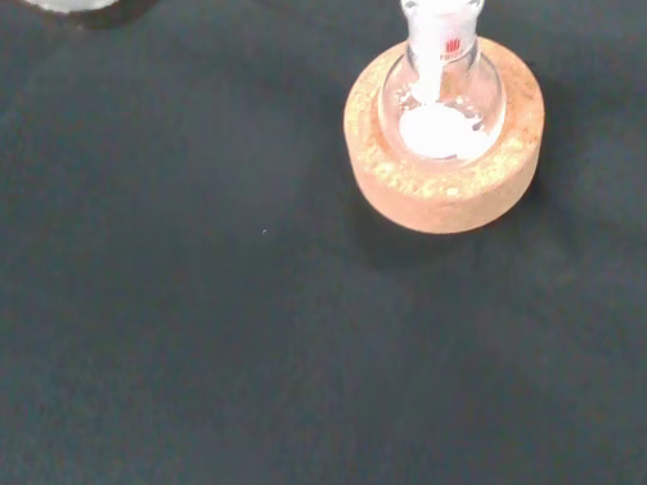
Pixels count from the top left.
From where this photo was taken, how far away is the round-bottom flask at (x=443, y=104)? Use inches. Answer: 11.4 in
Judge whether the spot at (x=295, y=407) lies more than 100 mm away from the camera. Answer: Yes
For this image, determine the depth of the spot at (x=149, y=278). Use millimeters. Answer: 328 mm
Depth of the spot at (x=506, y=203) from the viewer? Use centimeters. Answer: 31.1 cm
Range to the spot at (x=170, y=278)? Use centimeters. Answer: 32.7 cm
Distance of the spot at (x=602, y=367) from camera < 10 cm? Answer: No
